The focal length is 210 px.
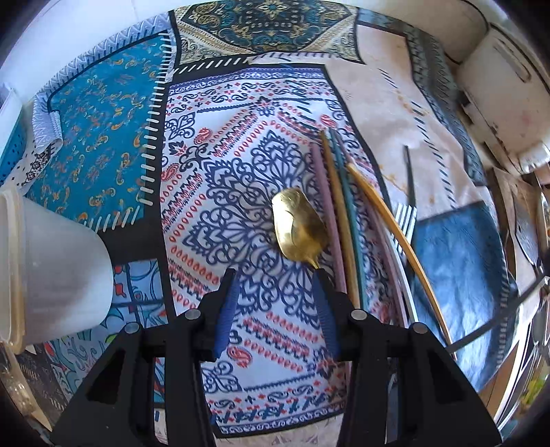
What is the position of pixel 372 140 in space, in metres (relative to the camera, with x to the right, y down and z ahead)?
(0.088, -0.073, 0.167)

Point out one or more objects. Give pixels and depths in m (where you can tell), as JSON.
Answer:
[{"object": "gold spoon", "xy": [298, 227], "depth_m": 0.128}, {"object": "silver fork", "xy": [406, 220], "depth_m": 0.151}, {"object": "translucent plastic container", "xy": [52, 272]}]

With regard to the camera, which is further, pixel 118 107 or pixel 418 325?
pixel 118 107

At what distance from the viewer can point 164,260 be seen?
0.13m

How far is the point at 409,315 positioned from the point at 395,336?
86mm

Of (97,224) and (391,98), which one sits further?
(391,98)

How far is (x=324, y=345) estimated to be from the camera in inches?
4.89

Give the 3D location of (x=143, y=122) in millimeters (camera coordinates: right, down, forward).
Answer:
(-120, -90, 150)

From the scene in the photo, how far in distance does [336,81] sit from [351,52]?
0.10 m

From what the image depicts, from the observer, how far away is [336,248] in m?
0.13

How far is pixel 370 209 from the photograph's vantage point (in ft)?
0.47

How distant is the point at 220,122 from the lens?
158 millimetres

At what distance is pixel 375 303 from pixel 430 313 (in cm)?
6.7

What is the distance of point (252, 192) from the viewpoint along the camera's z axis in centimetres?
14.5

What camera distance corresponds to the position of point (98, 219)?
0.413 feet

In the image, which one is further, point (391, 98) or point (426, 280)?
point (391, 98)

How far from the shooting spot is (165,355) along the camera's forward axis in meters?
0.05

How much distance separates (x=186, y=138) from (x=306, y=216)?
0.11 m
